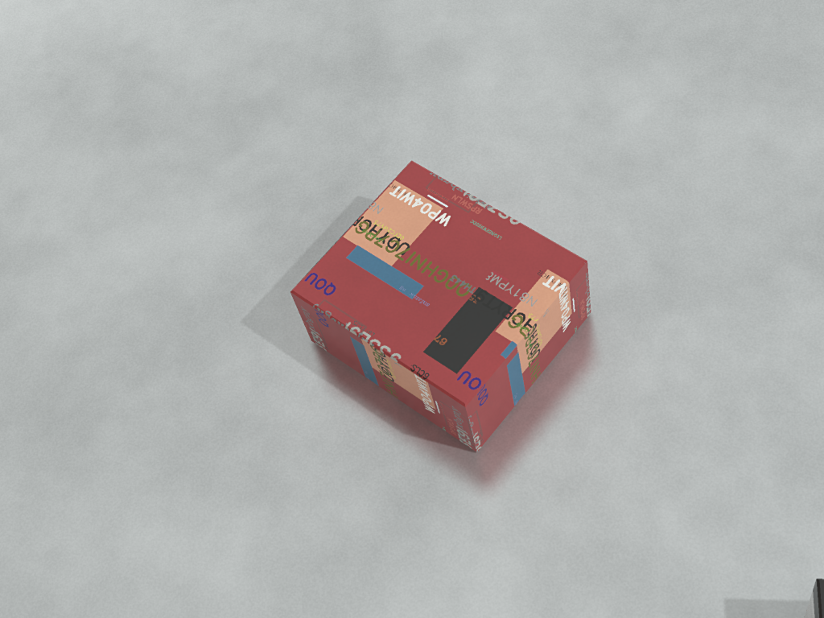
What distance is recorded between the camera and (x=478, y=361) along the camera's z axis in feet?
1.517

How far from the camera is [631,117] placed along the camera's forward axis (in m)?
0.553

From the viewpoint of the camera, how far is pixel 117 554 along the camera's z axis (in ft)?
1.599

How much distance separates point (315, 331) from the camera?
50.6 cm

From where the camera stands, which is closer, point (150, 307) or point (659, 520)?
point (659, 520)

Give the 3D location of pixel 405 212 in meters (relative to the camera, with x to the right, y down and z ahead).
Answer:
(-0.003, -0.036, 0.499)

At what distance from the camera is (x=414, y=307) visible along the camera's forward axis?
477 mm

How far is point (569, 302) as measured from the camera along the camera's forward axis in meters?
0.484

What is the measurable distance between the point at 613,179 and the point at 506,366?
0.368 ft

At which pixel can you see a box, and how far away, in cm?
[445, 302], 47.6 cm

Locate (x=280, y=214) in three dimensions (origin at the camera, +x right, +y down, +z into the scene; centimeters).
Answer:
(-5.4, -3.9, 55.4)

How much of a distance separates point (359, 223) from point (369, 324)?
0.044 meters

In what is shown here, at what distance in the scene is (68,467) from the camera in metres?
0.509

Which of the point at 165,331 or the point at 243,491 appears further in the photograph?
the point at 165,331

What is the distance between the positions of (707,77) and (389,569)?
0.797 ft

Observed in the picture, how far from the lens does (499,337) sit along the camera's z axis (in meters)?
0.466

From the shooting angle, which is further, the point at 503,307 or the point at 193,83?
the point at 193,83

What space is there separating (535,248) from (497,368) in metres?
0.049
